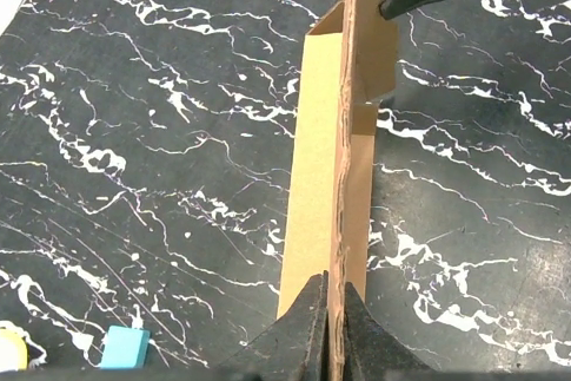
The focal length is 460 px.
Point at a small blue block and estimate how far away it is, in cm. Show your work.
Location: (126, 343)
Edges: (105, 346), (145, 352)
Apparent size = √((145 − 105)² + (352 − 346)²) = 40 px
True size ≈ 3.2 cm
Depth = focal length × true size ÷ apparent size = 460 × 3.2 ÷ 40 = 36.8 cm
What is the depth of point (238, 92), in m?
0.42
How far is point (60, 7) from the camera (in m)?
0.47
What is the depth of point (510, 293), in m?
0.36
